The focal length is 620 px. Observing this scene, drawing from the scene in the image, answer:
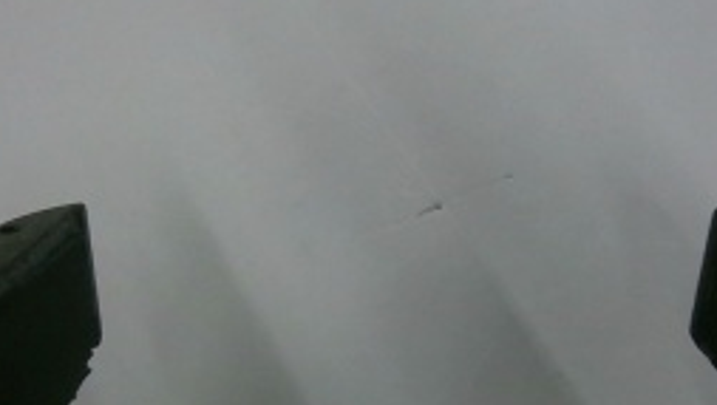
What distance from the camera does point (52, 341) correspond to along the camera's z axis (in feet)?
0.246

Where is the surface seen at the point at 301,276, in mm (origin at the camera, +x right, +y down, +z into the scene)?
(-12, 15, 129)

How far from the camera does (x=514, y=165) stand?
13.9cm

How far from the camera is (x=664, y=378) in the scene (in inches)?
4.98

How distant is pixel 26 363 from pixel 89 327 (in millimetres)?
16

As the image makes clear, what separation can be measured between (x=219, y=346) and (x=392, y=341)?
35 millimetres

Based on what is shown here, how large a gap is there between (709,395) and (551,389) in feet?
0.106

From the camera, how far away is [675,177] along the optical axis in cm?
14.0

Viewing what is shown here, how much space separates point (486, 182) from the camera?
137 mm

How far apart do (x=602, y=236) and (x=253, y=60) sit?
0.289 ft

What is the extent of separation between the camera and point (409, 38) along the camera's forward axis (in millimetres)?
147

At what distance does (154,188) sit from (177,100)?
0.022 meters

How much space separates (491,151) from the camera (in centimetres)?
13.9

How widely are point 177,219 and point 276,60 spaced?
44mm

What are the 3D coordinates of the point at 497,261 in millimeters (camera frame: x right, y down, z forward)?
(29, 13, 132)

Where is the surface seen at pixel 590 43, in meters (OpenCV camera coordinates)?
(0.056, -0.038, 0.149)

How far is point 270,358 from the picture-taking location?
0.124m

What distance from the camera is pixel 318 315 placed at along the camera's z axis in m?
0.127
